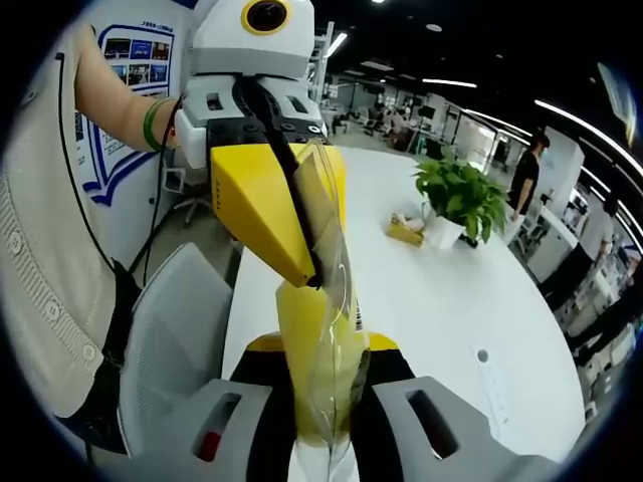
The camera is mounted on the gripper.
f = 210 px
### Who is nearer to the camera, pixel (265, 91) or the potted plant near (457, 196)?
I'd say pixel (265, 91).

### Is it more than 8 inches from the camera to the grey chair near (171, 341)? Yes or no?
yes

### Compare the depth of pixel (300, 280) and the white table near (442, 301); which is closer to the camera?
I'd say pixel (300, 280).

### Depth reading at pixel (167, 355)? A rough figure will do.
The camera is 10 inches from pixel (167, 355).

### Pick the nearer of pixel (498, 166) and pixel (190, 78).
Pretty sure it's pixel (190, 78).

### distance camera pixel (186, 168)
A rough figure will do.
About 59 inches from the camera.

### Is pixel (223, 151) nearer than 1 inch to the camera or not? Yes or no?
no

